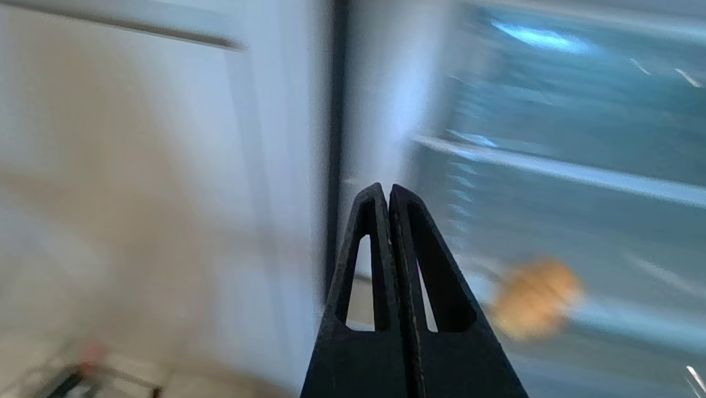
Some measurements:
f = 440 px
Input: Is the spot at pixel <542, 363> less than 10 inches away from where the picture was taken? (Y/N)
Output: N
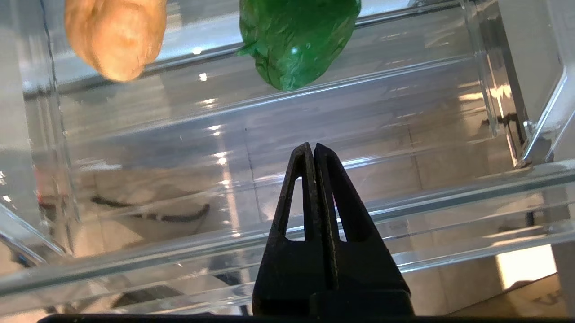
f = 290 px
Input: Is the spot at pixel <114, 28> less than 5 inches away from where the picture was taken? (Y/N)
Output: N
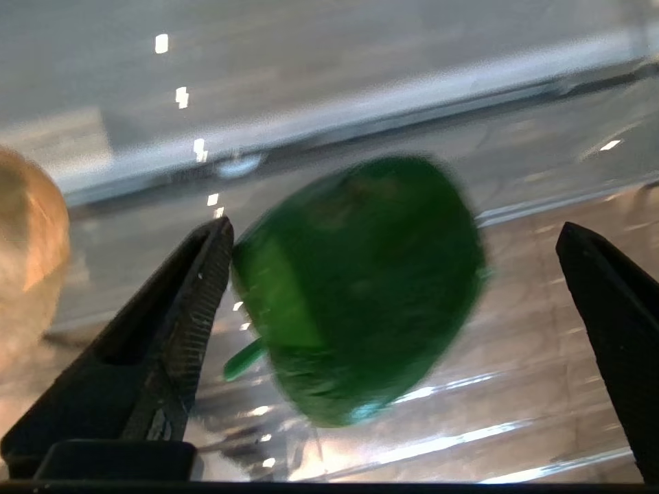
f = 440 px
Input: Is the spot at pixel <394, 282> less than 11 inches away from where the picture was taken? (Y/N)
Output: Y
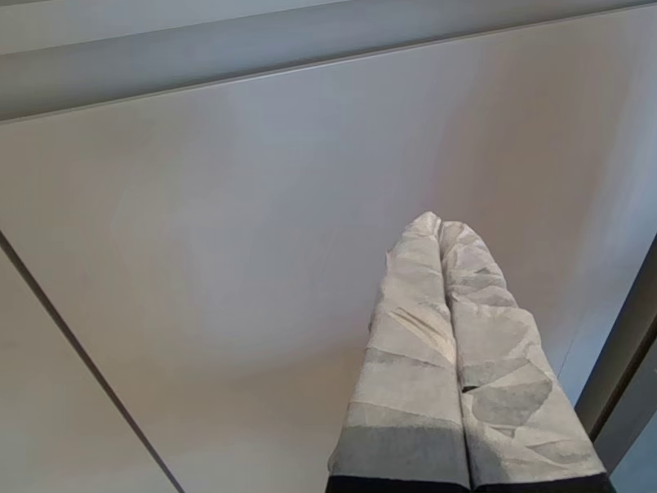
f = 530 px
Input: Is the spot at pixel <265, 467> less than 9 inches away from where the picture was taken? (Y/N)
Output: N
